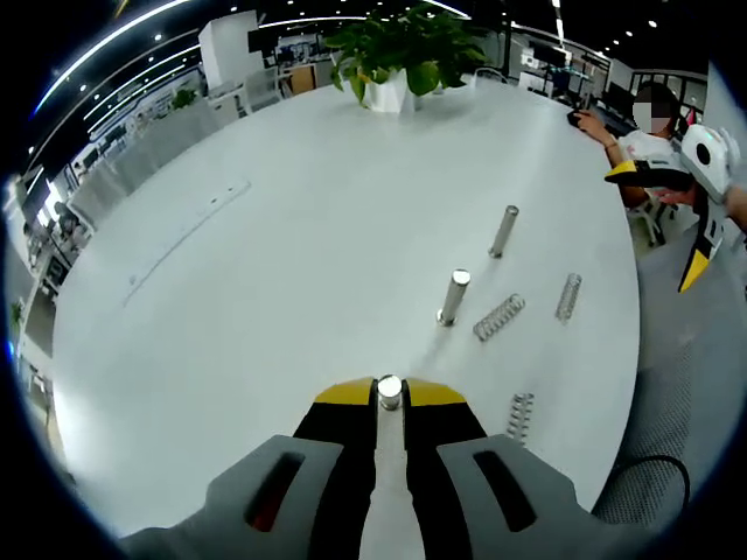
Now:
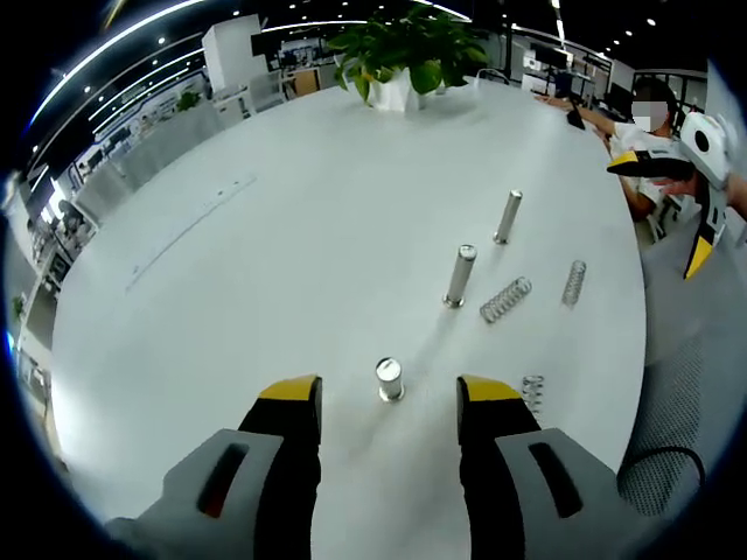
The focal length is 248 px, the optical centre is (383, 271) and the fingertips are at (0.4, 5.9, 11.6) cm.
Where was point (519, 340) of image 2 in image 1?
[511, 357]
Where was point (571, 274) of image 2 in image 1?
[565, 288]
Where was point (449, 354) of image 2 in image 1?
[443, 372]
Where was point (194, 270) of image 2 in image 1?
[192, 278]
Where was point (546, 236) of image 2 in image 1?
[542, 248]
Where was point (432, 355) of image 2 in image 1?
[426, 373]
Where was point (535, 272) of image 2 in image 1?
[529, 287]
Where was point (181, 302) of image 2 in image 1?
[180, 310]
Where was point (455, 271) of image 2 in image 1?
[448, 293]
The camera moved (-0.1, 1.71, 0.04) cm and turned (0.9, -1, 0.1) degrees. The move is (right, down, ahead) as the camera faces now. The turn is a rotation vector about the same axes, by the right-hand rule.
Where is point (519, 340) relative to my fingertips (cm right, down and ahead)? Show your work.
In image 1: (511, 357)
Lens distortion: too large to triangulate
Estimated depth ≈ 16.4 cm
Right of the camera ≈ 10.4 cm
Down from the camera ≈ 5.2 cm
From the fingertips = (right, down, depth) − fingertips = (10.4, 5.2, 16.4) − (0.4, 5.9, 11.6) = (10.0, -0.7, 4.8) cm
Is that point where the fingertips would close? no
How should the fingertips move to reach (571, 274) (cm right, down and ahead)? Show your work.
In image 1: (565, 288)
Lens distortion: too large to triangulate
Estimated depth ≈ 18.8 cm
Right of the camera ≈ 18.0 cm
Down from the camera ≈ 0.3 cm
From the fingertips = (right, down, depth) − fingertips = (18.0, 0.3, 18.8) − (0.4, 5.9, 11.6) = (17.6, -5.6, 7.2) cm
Is that point where the fingertips would close? no
